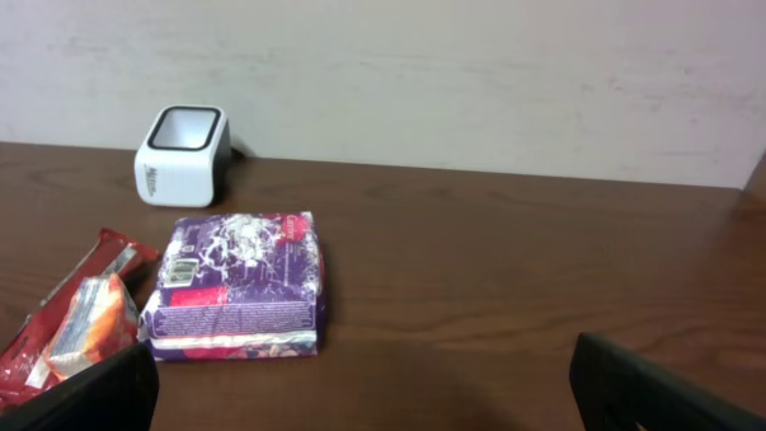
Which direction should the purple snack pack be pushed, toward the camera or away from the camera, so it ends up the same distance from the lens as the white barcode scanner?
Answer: Away from the camera.
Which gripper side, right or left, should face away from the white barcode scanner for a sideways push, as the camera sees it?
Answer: Right.
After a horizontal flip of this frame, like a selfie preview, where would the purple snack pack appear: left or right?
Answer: Right.
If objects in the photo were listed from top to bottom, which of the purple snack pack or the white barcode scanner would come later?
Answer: The purple snack pack.
